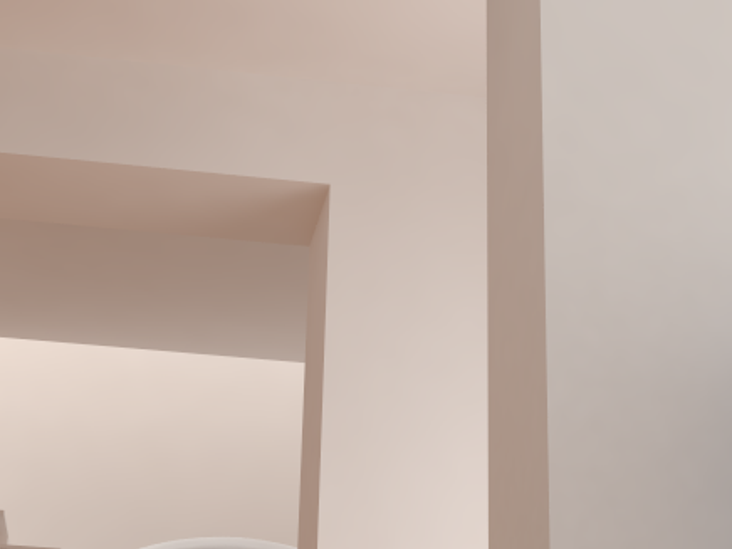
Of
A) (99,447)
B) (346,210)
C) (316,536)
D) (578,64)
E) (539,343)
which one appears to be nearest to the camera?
(539,343)

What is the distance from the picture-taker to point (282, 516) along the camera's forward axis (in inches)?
341

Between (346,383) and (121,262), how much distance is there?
2158mm

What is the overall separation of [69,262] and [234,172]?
6.15 feet

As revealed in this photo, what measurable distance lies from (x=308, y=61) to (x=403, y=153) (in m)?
0.45

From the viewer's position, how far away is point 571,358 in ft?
7.47

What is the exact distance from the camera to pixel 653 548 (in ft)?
7.14

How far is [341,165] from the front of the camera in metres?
5.16

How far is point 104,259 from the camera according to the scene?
21.8 ft

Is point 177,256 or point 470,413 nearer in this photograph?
point 470,413

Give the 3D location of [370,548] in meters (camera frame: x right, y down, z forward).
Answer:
(0.01, 0.86, 4.62)

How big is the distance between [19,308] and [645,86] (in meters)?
5.17

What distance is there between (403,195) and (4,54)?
145 cm

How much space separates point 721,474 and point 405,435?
8.51 ft

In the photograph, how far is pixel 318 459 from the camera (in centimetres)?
477

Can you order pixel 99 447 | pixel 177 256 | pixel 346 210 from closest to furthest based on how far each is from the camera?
pixel 346 210
pixel 177 256
pixel 99 447

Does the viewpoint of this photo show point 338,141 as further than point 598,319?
Yes

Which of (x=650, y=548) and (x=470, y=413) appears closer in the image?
(x=650, y=548)

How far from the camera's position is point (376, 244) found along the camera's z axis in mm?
5058

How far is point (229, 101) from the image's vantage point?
5.18m

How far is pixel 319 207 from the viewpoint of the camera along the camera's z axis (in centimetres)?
528

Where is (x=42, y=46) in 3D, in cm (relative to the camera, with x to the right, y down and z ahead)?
(-110, -78, 510)

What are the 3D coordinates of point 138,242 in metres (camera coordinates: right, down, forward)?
(-0.99, -0.14, 6.49)
